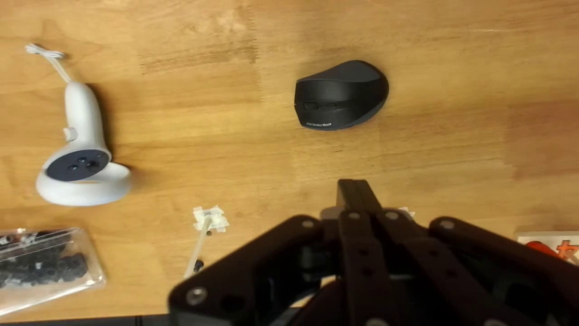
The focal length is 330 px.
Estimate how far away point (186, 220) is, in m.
0.471
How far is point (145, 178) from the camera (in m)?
0.445
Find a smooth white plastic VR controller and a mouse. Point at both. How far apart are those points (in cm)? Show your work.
Smooth white plastic VR controller: at (99, 189), depth ≈ 36.5 cm
Mouse: at (340, 94), depth ≈ 34.9 cm
Gap in the image plane ≈ 28.1 cm
Depth gap = 36.5 − 34.9 = 1.6 cm
Total distance = √(gap in the image plane² + depth gap²) = √(28.1² + 1.6²) = 28.1 cm
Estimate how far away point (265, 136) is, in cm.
41.0
